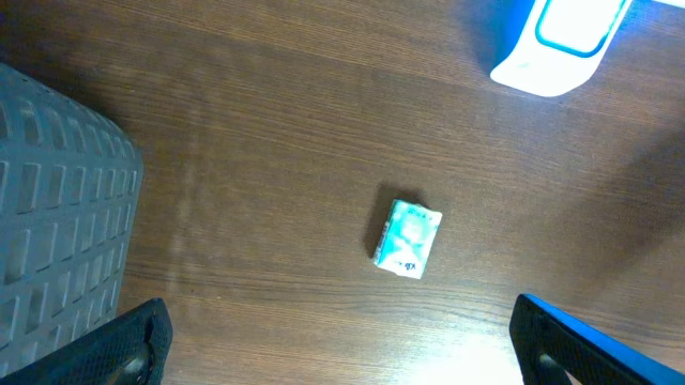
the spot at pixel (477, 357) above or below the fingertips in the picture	Below.
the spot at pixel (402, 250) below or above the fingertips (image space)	Above.
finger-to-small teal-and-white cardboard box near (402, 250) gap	11 in.
